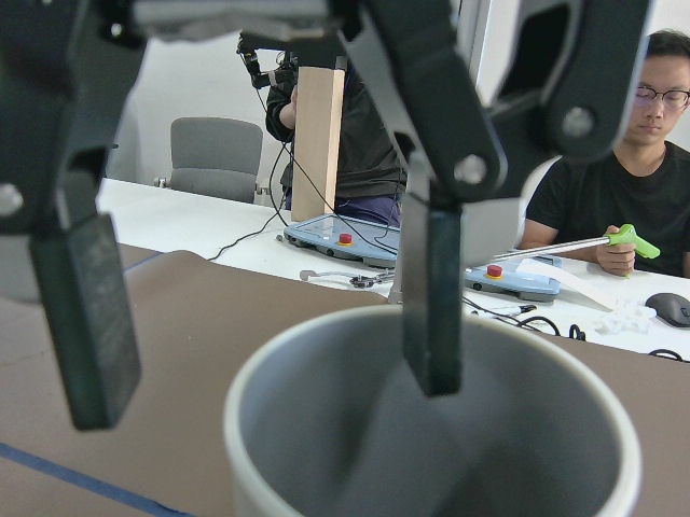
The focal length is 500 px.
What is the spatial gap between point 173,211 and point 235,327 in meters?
0.85

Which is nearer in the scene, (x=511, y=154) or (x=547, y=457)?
(x=511, y=154)

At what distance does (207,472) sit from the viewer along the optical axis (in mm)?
363

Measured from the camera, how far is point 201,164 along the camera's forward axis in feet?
7.88

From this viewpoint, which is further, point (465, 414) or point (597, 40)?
point (465, 414)

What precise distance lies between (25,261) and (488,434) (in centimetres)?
12.5

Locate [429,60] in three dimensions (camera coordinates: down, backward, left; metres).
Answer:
(-0.029, -0.074, -0.012)

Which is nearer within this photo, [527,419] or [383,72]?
[383,72]

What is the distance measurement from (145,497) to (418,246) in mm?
327

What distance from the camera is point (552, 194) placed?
1400 millimetres

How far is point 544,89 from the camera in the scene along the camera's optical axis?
81 mm

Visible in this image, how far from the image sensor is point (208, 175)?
236.9 cm

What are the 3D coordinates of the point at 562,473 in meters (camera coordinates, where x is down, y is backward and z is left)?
(0.054, -0.125, -0.054)

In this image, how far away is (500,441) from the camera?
143mm

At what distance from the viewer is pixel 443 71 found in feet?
0.24

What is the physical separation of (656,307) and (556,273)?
0.19m

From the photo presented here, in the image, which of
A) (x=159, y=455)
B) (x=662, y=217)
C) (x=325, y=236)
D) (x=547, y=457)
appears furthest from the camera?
(x=662, y=217)

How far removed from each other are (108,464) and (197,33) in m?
0.37

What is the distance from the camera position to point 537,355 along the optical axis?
0.13m

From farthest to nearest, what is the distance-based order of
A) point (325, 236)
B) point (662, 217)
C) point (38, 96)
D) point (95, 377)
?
point (662, 217), point (325, 236), point (95, 377), point (38, 96)

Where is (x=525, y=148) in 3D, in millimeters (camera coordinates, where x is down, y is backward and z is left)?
(-19, -87, -31)

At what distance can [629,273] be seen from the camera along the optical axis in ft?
3.73

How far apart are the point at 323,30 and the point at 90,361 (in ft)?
0.24
